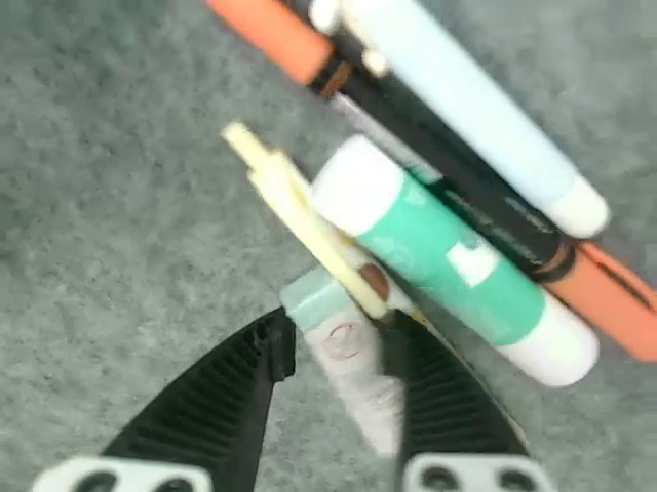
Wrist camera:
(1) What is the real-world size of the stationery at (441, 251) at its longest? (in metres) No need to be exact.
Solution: ~0.08 metres
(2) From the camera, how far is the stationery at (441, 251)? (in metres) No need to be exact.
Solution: ~0.10 metres
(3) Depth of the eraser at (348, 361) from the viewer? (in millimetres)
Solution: ~118 millimetres
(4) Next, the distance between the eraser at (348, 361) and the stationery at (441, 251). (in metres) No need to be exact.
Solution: ~0.04 metres
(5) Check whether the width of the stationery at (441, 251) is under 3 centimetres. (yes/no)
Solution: yes
